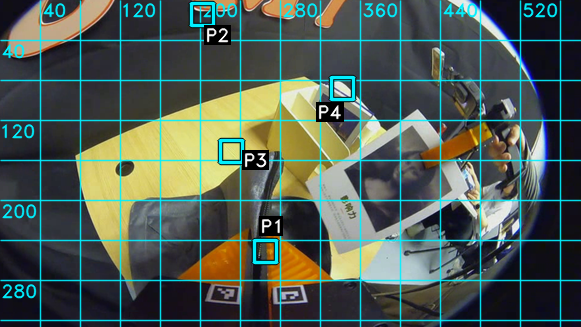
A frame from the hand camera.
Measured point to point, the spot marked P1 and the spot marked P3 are 481 mm apart.
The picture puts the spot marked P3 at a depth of 548 mm.
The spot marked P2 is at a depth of 299 mm.
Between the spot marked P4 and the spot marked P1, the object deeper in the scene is the spot marked P4.
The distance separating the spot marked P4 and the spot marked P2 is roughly 555 mm.
